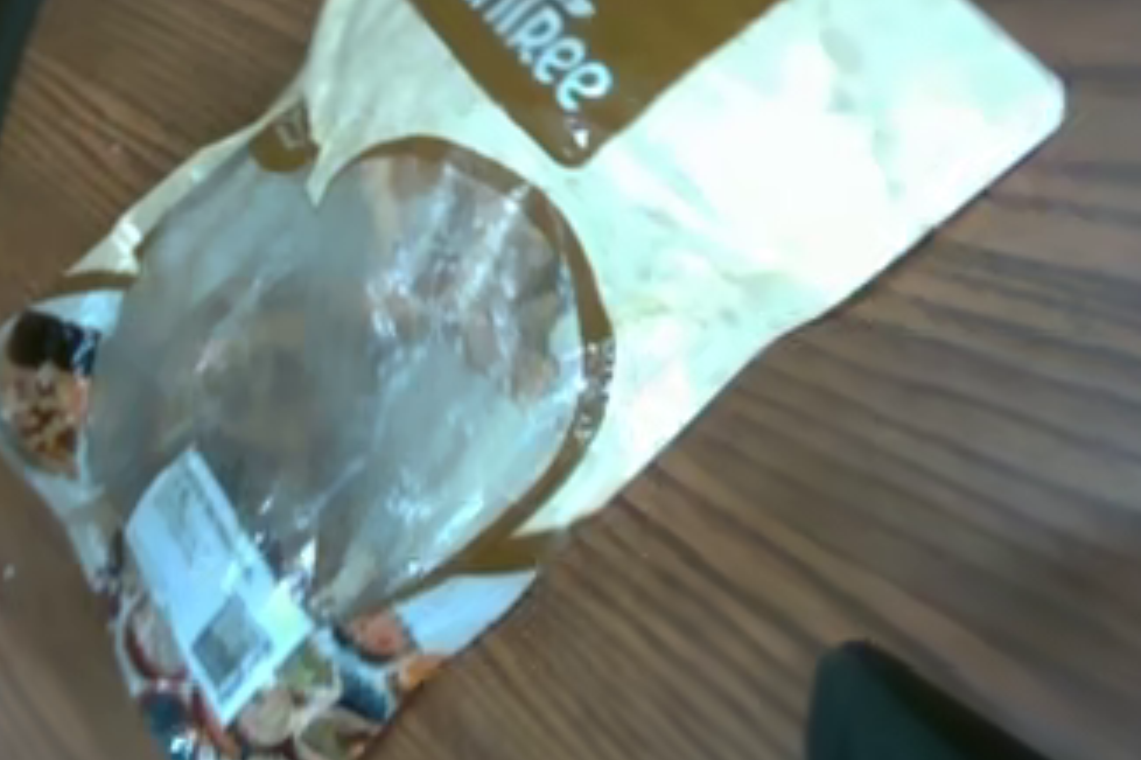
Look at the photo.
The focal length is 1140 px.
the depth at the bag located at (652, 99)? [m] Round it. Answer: 0.19 m
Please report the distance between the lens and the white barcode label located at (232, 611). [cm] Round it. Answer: 24 cm
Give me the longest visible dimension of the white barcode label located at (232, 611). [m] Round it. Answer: 0.05 m
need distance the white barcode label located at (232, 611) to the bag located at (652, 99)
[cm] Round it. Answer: 14 cm
